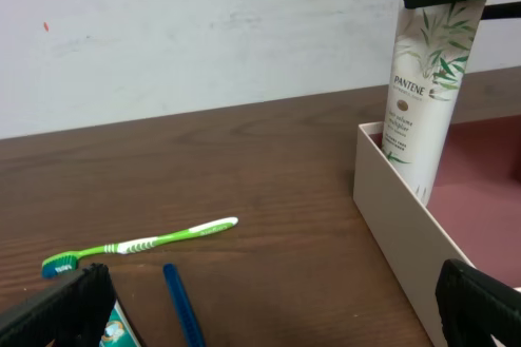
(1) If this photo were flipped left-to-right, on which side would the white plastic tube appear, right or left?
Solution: left
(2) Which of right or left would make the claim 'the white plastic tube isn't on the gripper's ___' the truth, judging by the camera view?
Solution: left
